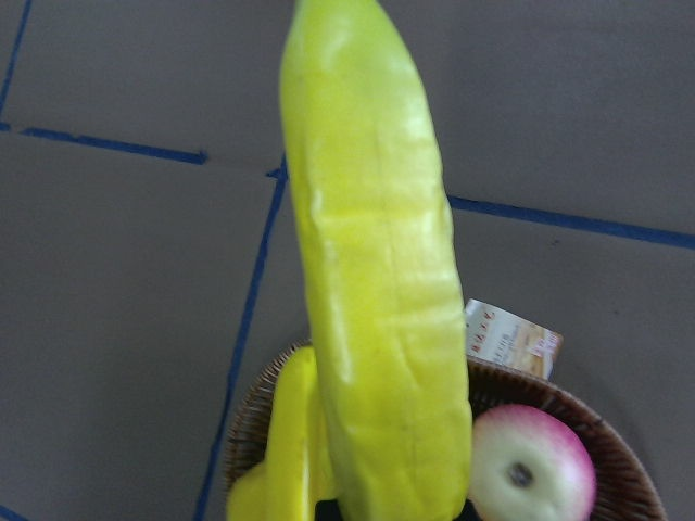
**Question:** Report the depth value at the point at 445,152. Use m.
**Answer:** ~0.423m.

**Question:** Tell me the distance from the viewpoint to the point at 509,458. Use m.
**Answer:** ~0.305m.

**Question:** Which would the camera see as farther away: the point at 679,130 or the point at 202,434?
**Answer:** The point at 202,434.

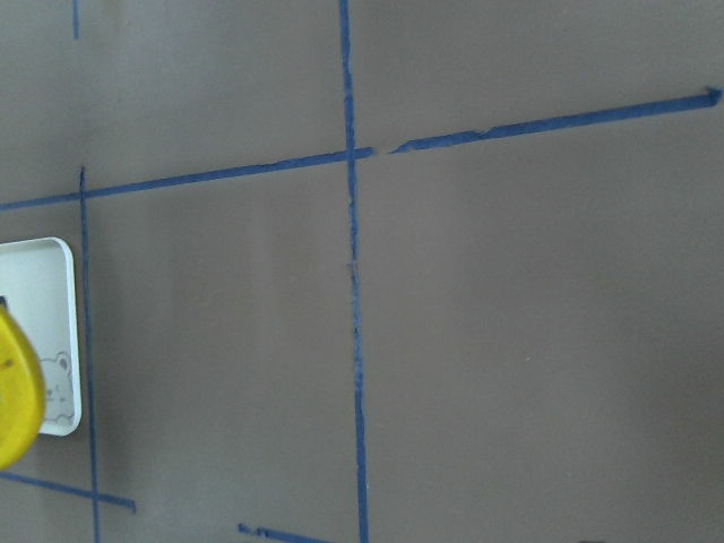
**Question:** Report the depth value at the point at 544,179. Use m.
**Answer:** ~0.442m.

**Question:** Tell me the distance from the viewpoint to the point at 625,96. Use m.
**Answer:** ~0.414m.

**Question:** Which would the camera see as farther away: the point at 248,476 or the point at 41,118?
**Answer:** The point at 41,118.

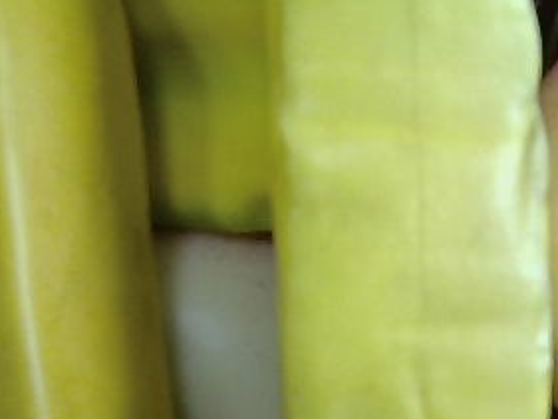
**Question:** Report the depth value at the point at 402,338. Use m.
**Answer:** ~0.106m.

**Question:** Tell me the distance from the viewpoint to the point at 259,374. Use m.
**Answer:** ~0.147m.

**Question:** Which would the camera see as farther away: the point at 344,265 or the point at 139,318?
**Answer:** The point at 139,318.

